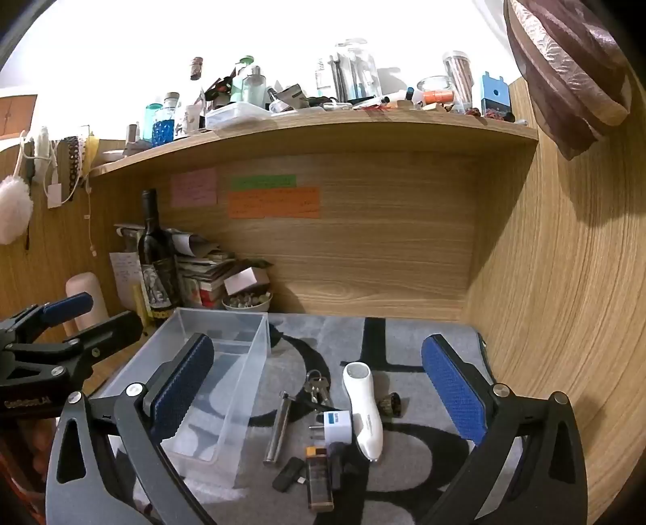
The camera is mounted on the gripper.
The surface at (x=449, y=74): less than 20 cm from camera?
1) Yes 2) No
2
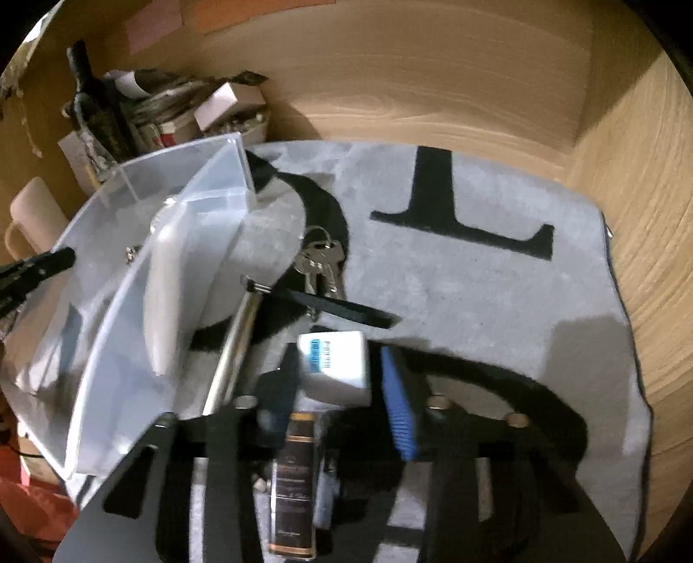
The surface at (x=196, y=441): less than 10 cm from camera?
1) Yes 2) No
1
